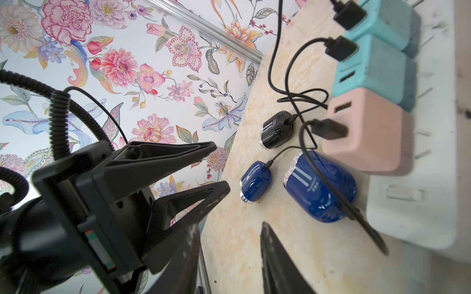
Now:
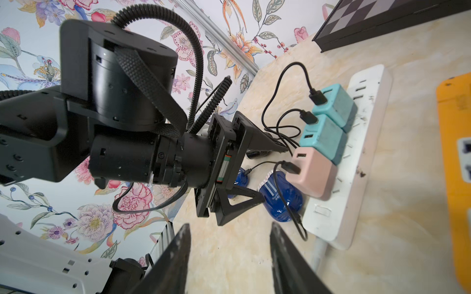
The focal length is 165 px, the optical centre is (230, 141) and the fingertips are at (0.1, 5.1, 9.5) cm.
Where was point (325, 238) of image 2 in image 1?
[425, 243]
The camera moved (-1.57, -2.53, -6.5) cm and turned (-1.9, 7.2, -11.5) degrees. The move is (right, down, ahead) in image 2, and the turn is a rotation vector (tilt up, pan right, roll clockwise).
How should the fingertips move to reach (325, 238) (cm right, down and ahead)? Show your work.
Match in image 1: (425, 243)
Lens distortion: small
Corrected for the turn = (425, 243) rotated by (1.9, -7.2, 11.5) degrees = (359, 254)
Parallax in x = 359 - 325 = 34 px
Pixels from centre = 359 - 230 = 129 px
Depth = (focal length · move right - pixels from centre · move ahead) / parallax = (165 · (-1.57) - 129 · (-6.5)) / 34 = (-259.05 - (-838.5)) / 34 = 579.45 / 34 = 17.0 cm
Right of the camera ≈ 9.9 cm
Down from the camera ≈ 9.4 cm
From the fingertips = (right, down, depth) - fingertips = (9.9, 9.4, 17.0) - (0.1, 5.1, 9.5) = (9.8, 4.3, 7.5) cm
Between the fingers? no
